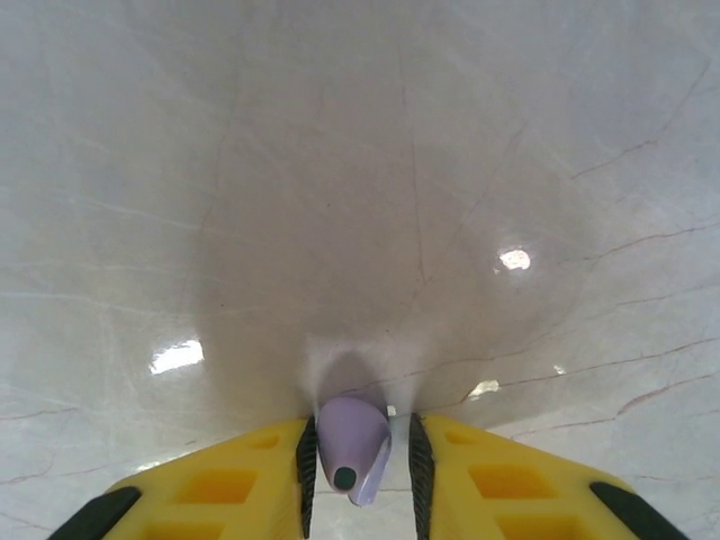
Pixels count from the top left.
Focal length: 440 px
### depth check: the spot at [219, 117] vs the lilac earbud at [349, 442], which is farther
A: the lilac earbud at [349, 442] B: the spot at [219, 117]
A

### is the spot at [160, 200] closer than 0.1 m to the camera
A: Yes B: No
A

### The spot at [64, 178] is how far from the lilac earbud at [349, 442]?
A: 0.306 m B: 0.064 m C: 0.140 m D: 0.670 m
B

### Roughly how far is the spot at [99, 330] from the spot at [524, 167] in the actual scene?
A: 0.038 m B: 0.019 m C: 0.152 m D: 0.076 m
D

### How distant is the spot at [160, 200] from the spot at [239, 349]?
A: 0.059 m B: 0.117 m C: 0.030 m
C

